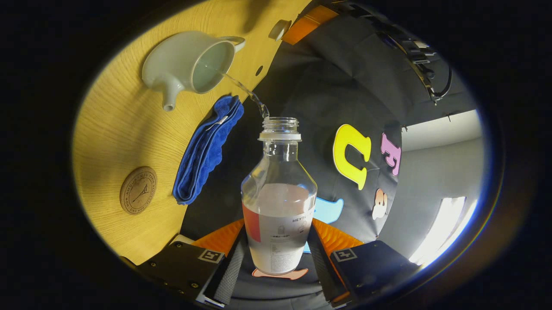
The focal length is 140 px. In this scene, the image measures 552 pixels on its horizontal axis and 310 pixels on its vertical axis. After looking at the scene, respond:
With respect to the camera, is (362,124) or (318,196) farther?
(362,124)

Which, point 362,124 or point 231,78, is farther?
point 362,124

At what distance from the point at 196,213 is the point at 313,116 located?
2.176 feet

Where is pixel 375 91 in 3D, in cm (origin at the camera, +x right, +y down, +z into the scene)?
(57.1, -44.3, 55.2)

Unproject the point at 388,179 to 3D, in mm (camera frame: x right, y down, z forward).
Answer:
(803, 171, 737)

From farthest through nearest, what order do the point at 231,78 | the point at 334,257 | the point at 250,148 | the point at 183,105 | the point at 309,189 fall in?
the point at 250,148, the point at 231,78, the point at 183,105, the point at 309,189, the point at 334,257

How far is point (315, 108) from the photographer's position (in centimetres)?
59.2

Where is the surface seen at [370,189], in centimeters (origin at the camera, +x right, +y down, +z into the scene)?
(52.8, 19.5, 63.2)

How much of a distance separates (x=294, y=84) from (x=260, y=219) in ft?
2.099

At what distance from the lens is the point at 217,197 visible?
15.99 inches

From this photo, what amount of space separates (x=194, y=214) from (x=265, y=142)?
443 millimetres

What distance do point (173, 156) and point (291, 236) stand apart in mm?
223

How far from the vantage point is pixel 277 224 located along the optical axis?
85mm

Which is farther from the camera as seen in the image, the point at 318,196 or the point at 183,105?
the point at 318,196

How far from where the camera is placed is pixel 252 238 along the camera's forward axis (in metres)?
0.099

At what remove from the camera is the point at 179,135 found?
184 mm

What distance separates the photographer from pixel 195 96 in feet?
0.555

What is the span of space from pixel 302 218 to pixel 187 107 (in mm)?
222

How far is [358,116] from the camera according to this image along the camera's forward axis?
612 millimetres

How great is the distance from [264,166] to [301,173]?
2.8 centimetres

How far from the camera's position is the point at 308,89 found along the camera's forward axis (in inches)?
21.94

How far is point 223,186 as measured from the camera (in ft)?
1.372

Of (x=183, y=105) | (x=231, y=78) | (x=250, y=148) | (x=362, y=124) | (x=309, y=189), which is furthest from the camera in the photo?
(x=362, y=124)
